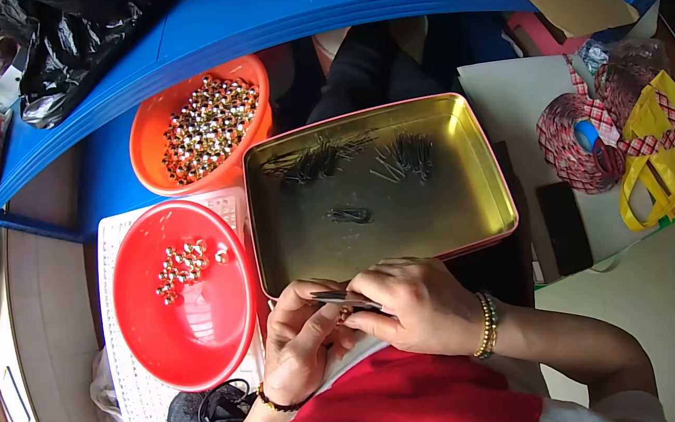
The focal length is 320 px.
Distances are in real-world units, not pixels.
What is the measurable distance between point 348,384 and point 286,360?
5.7 cm

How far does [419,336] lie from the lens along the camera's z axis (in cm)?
22.3

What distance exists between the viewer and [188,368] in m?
0.470

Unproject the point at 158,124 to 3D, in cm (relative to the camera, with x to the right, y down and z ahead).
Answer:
(-45.0, -21.8, 69.4)

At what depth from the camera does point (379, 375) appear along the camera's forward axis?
0.788 ft

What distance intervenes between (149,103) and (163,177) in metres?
0.203

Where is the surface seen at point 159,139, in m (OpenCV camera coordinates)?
(-0.445, -0.180, 0.697)

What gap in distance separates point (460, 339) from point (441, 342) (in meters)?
0.015

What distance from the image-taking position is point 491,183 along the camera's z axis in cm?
38.1

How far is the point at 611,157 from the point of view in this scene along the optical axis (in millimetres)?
431

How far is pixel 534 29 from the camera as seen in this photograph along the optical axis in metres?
0.956

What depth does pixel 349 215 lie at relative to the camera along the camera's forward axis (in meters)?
0.396

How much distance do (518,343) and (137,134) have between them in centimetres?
79.7

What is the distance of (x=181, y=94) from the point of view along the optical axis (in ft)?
2.440

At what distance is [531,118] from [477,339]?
50.5cm

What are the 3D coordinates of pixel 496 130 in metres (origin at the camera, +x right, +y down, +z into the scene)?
(0.295, -0.157, 0.538)

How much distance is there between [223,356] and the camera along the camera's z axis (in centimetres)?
52.0

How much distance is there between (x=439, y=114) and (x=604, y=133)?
0.351m
